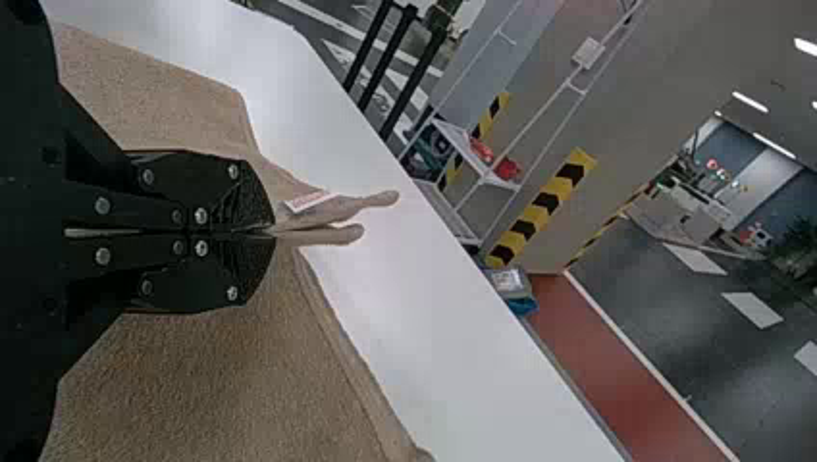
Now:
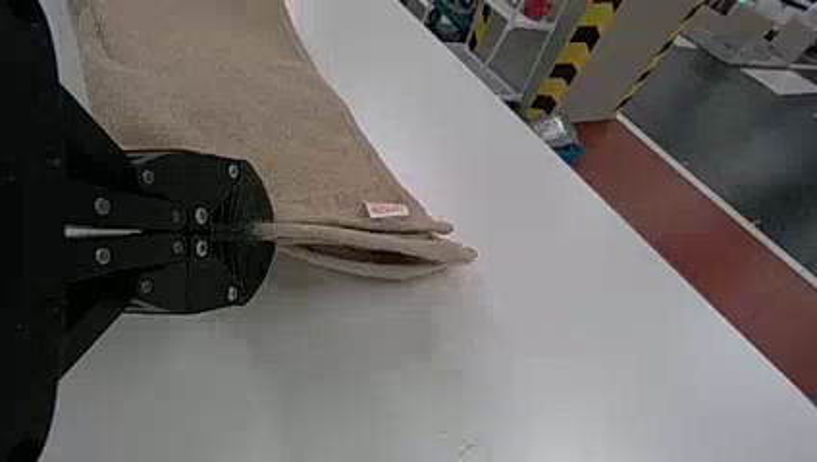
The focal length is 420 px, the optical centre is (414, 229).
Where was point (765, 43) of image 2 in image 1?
[679, 224]
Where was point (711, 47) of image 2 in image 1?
[641, 221]
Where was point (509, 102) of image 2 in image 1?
[469, 246]
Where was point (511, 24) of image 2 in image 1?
[483, 179]
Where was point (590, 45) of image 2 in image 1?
[550, 210]
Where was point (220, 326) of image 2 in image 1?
out of view
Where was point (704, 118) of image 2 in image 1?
[636, 284]
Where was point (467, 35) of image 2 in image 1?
[438, 176]
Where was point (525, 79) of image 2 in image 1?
[487, 228]
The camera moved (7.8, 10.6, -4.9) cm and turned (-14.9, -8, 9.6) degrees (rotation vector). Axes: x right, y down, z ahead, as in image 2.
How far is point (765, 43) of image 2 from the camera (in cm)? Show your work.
In image 1: (679, 224)
Lens distortion: small
Corrected for the turn = (679, 224) rotated by (14.9, 8, -9.6) degrees = (773, 47)
Shift in x = 773 - 765 = 8 px, too small to triangulate
Depth: about 573.8 cm
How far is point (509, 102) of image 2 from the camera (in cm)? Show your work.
In image 1: (469, 246)
Lens distortion: small
Corrected for the turn = (469, 246) rotated by (14.9, 8, -9.6) degrees = (525, 119)
Shift in y = 119 - 102 = 17 px
Pixels from centre = 119 - 229 = -110 px
Depth = (focal length * move down - pixels from centre * move ahead) / shift = (420 * 10.6 - (-110) * (-4.9)) / 17 = (4452 - 539) / 17 = 3913 / 17 = 230.2 cm
